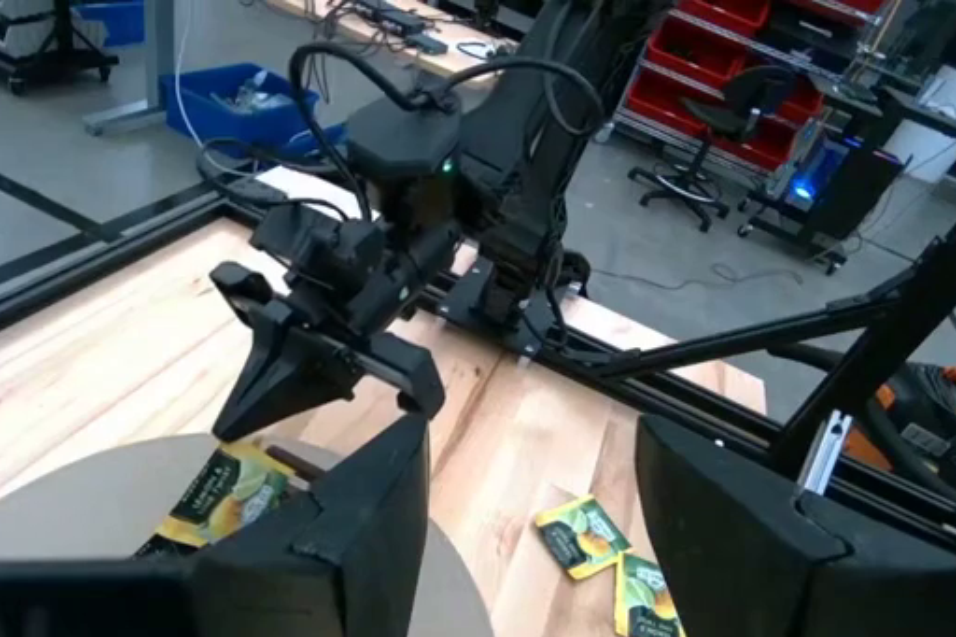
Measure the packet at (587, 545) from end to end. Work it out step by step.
Physical size ≈ 6.5 cm
Edges: (558, 506), (604, 567)
Apparent size = √((604 - 558)² + (567 - 506)²) = 76 px
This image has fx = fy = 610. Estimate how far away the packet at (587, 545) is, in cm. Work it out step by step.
Distance from the camera = focal length · physical size / apparent size = 610 · 6.5 / 76 = 52.2 cm
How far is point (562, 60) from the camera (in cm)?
45.9
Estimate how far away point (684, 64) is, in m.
3.86
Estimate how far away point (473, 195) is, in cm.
42.3
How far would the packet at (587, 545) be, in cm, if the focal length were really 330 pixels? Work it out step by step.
Distance from the camera = focal length · physical size / apparent size = 330 · 6.5 / 76 = 28.2 cm
